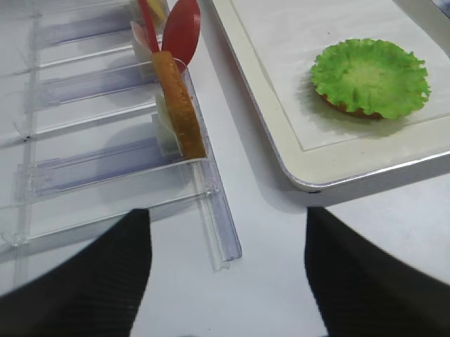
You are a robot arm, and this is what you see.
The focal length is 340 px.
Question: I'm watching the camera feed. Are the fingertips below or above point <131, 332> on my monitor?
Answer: above

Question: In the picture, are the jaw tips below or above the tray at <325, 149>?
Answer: below

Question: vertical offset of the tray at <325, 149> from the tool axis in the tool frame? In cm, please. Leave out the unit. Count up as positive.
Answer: -4.8

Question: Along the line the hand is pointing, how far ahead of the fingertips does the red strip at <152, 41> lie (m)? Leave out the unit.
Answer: 0.258

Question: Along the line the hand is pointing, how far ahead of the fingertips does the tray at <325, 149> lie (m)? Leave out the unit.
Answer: 0.206

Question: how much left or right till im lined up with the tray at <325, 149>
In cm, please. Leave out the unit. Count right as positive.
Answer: 9.7

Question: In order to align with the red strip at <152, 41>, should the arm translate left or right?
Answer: left

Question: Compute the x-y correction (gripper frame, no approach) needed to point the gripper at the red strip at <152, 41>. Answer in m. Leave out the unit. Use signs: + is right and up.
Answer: (-0.072, 0.047)

